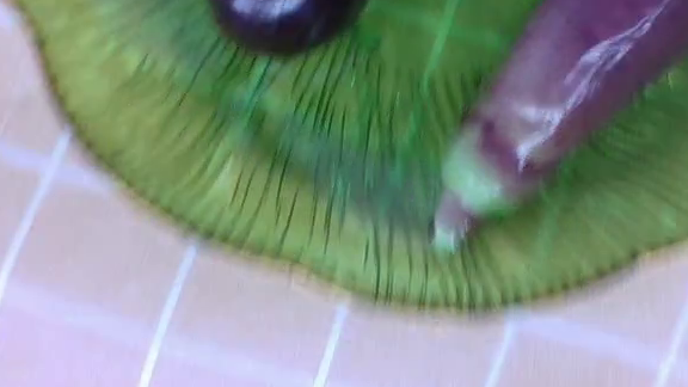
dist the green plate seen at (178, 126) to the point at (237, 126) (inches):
0.6
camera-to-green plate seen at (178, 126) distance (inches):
12.5
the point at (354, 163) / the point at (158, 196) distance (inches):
2.2
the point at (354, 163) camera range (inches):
12.6
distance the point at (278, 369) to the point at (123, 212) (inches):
2.5
